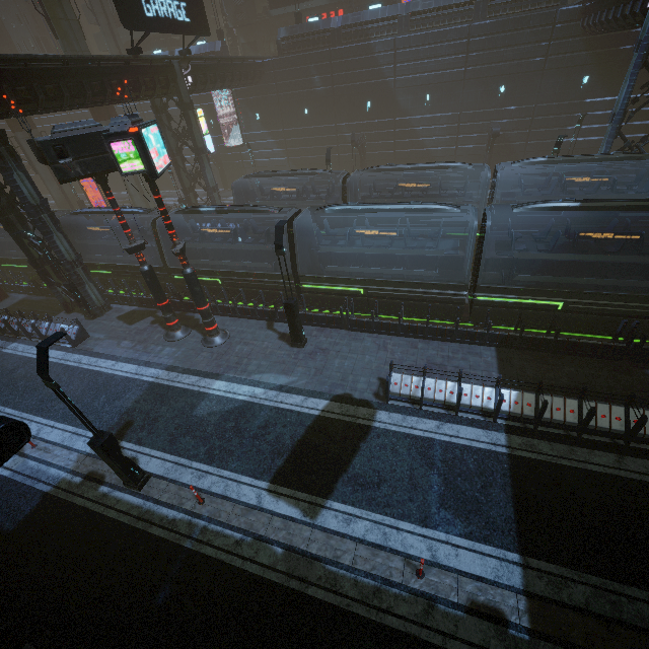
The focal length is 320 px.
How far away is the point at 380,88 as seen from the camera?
30500 millimetres

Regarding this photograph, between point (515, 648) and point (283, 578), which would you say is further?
point (283, 578)

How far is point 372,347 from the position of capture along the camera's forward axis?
576 inches

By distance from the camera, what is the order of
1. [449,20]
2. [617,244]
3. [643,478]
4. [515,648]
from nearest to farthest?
[515,648], [643,478], [617,244], [449,20]

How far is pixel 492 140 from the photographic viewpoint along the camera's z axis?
28891 mm

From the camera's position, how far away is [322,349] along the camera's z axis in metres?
14.9

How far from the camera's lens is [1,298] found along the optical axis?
894 inches

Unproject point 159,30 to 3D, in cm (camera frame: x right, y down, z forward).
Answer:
(-926, -1650, 1823)

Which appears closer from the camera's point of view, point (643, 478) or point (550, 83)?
point (643, 478)

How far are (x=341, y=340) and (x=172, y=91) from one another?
22182 mm

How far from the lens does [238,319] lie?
17609 mm

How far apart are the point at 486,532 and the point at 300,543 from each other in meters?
4.89

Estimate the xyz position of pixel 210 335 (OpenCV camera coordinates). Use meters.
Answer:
(-5.65, 0.53, 16.06)

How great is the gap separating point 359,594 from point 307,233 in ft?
47.4

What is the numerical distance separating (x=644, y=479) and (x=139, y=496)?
1493 cm

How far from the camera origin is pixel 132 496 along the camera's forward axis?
10.4 metres

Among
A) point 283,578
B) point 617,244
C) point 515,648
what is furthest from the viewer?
point 617,244

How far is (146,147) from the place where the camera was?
34.0 ft

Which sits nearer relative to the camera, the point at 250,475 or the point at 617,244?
the point at 250,475

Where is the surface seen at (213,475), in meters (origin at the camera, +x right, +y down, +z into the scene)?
(-3.64, 4.93, 10.62)

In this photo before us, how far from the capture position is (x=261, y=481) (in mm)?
10273

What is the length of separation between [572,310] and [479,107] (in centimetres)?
2511

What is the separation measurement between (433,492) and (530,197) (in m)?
16.1
